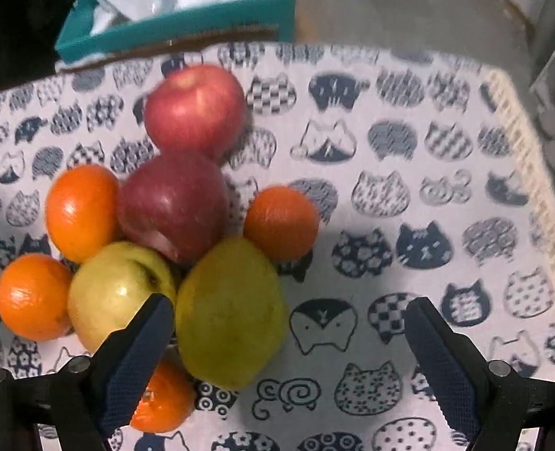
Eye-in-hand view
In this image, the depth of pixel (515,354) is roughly 161mm.
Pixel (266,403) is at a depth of 176mm.
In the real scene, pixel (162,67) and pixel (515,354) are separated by 360mm, point to point.
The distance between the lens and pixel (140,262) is 157mm.
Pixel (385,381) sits 176mm from the camera.
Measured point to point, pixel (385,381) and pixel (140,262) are 160mm apart.
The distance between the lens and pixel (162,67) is 250mm.
